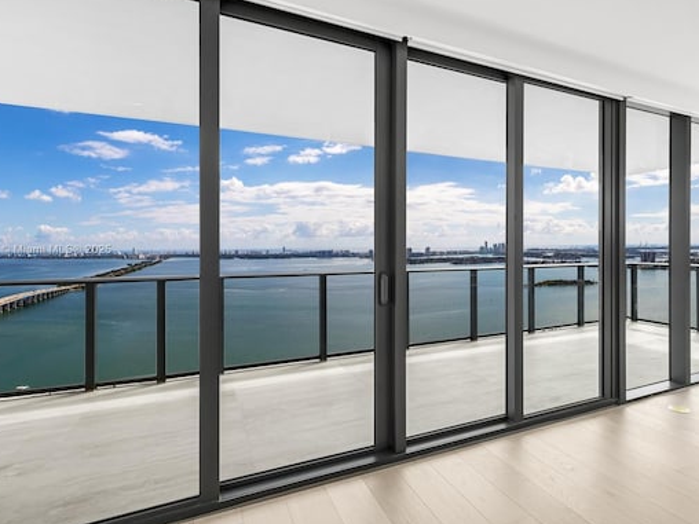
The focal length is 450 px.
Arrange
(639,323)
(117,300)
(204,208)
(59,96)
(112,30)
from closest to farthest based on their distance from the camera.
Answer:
1. (204,208)
2. (112,30)
3. (59,96)
4. (117,300)
5. (639,323)

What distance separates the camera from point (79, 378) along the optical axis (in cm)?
384

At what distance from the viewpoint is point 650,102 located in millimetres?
3673

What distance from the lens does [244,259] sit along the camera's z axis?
2913mm

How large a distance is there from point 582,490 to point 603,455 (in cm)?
51

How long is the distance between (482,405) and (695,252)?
2.68 meters

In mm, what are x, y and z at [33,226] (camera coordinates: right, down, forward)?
(-1610, -186, 2401)

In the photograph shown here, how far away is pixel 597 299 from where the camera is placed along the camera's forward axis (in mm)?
3672

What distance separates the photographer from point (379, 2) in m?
2.51

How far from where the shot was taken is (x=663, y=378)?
423 centimetres

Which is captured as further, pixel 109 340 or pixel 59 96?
pixel 109 340

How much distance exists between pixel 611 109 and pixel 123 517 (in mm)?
4295

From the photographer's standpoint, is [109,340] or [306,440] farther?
[109,340]

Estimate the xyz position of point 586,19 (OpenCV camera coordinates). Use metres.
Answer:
(1.49, -1.52, 2.69)

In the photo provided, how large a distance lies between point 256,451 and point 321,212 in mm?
1714

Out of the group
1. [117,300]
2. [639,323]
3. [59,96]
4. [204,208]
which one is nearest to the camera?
[204,208]

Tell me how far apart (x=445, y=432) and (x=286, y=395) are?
57.5 inches

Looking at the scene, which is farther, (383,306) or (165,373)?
(165,373)

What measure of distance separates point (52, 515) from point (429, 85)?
11.8 ft

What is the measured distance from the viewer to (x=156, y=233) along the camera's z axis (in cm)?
272

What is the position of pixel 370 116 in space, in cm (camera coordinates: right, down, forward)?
(14, -96, 292)

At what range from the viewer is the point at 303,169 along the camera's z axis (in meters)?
3.77

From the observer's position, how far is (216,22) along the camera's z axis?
7.50 feet
